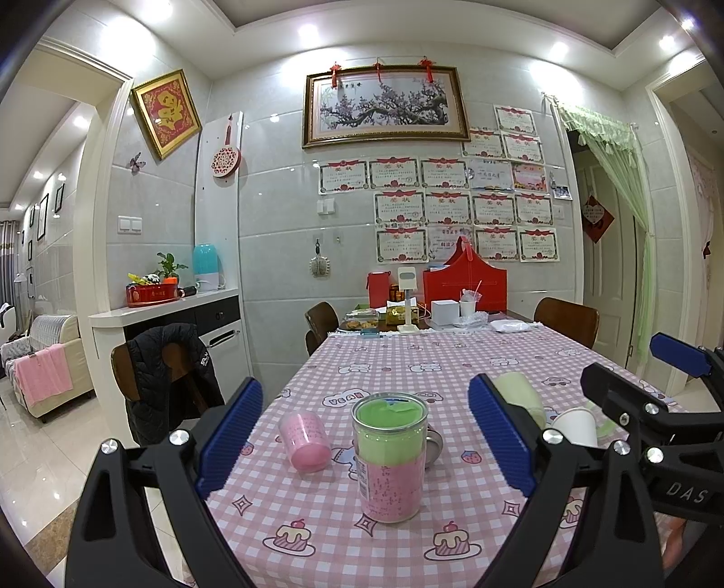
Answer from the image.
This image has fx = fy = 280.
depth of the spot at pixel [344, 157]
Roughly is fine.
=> I'd estimate 1.4 m.
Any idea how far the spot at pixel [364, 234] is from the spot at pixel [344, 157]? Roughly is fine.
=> It comes to 0.5 m.
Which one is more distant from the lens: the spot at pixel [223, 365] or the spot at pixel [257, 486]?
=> The spot at pixel [223, 365] is more distant.
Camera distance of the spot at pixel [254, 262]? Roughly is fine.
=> It's about 1.6 m away.
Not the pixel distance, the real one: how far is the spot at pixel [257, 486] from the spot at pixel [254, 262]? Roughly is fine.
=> Close to 1.5 m.
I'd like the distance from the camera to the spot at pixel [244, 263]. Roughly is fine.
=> The depth is 1.6 m.
